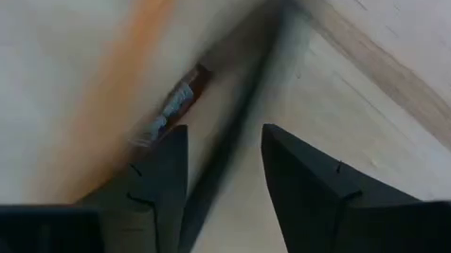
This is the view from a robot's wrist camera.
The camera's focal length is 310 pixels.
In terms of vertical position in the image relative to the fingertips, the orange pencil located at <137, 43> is further up.
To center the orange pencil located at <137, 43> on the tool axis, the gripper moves 0.034 meters left and 0.032 meters up.
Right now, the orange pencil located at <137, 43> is 0.049 meters from the gripper tips.
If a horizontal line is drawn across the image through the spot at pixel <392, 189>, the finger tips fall above it.
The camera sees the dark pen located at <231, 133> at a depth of 0.113 meters.
